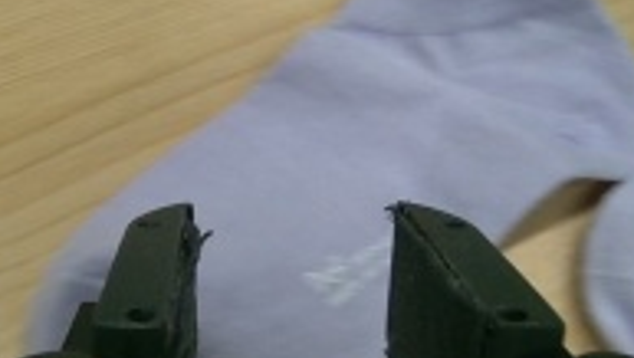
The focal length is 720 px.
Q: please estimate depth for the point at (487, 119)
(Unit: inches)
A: Approx. 8.0 inches
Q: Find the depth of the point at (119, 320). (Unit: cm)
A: Approx. 7.2 centimeters
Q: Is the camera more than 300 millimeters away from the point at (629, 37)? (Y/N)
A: N
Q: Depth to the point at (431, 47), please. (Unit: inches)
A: Approx. 8.4 inches
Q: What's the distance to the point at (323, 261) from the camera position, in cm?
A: Approx. 17.5 centimeters
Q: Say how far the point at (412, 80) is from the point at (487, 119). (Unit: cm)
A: Approx. 2.3 centimeters
